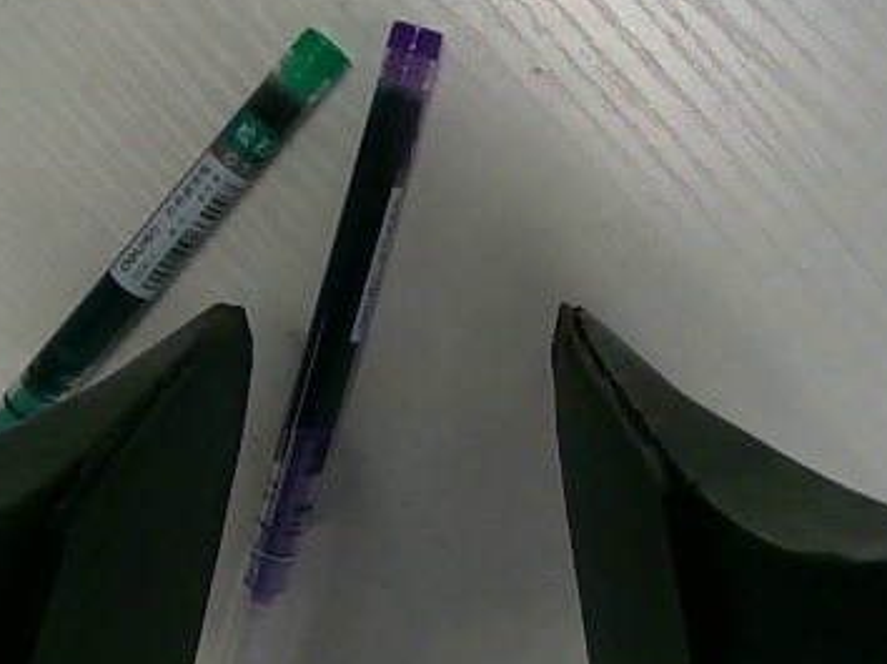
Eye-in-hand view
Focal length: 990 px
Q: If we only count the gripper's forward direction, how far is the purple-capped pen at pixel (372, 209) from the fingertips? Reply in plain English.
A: The remaining forward travel before the fingers are even with the purple-capped pen is 33 mm.
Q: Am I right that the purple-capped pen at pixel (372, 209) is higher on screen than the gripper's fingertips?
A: Yes.
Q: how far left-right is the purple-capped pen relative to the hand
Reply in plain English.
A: I need to move sideways to line up with the purple-capped pen, and the move is 7 mm to the left.
